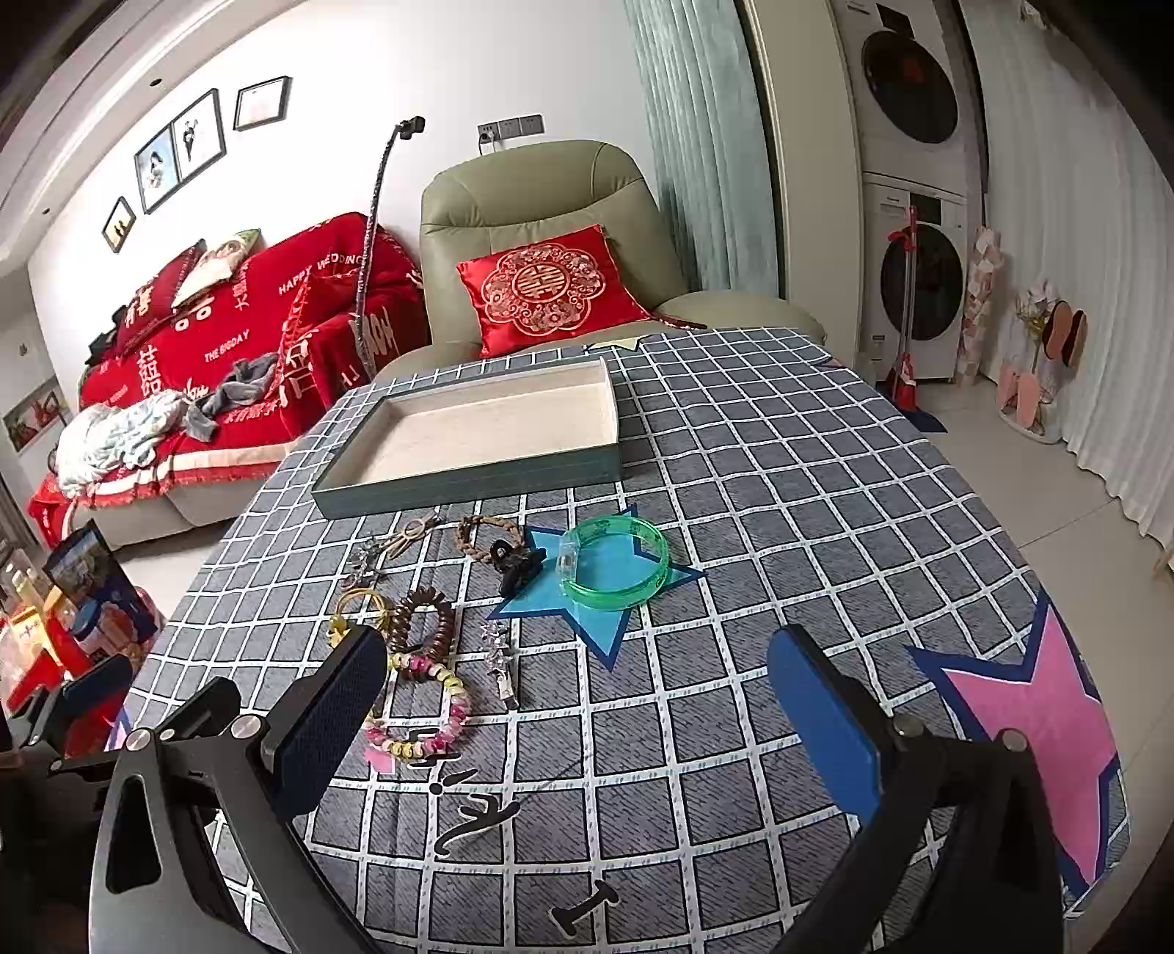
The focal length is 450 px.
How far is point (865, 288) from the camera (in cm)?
126.7
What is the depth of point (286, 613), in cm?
30.5
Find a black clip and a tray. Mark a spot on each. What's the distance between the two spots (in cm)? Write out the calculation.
Black clip: at (519, 564), depth ~ 29.2 cm
Tray: at (536, 428), depth ~ 45.9 cm
Difference across the image ~ 11.6 cm
Depth difference = 45.9 - 29.2 = 16.7 cm
Total distance = sqrt(difference across the image**2 + depth difference**2) = sqrt(11.6**2 + 16.7**2) = 20.3 cm
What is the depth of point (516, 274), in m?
1.051
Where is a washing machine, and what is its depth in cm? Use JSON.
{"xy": [939, 299], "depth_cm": 124.1}
